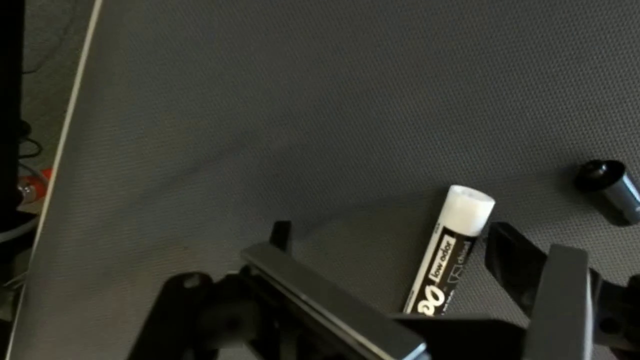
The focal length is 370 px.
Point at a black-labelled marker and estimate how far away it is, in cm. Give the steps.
Location: (449, 257)
Endpoints: (427, 246), (466, 261)
Apparent size = √((466 - 427)² + (261 - 246)²) = 42 px
Physical size ≈ 1.8 cm
Depth = focal length × physical size / apparent size = 370 × 1.8 / 42 = 15.9 cm
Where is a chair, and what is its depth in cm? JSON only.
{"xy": [300, 100], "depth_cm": 15.5}
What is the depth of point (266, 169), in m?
0.165
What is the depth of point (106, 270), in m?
0.185
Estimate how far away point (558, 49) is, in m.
0.145
